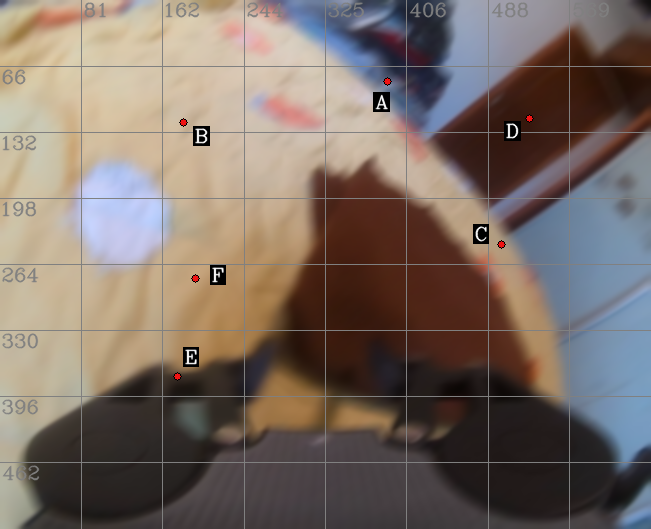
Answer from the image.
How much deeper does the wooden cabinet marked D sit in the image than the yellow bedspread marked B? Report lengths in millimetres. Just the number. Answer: 1696
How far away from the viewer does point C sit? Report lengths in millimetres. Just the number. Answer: 655
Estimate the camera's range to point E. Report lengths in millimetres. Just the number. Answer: 86
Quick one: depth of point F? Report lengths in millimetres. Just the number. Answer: 160
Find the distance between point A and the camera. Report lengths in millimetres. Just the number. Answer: 1708
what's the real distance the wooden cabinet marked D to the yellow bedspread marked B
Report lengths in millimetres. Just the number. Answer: 2780
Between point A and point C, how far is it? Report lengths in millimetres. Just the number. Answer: 1605
